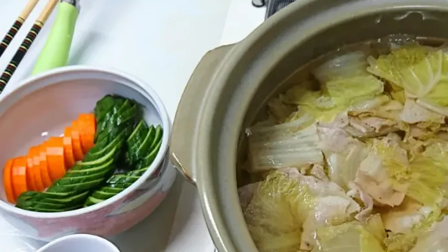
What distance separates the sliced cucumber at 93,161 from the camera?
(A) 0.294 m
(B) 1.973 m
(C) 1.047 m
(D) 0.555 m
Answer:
(D)
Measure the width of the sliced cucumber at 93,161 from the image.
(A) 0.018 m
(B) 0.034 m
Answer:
(B)
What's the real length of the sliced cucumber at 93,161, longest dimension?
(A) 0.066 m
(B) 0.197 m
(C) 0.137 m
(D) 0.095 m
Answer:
(D)
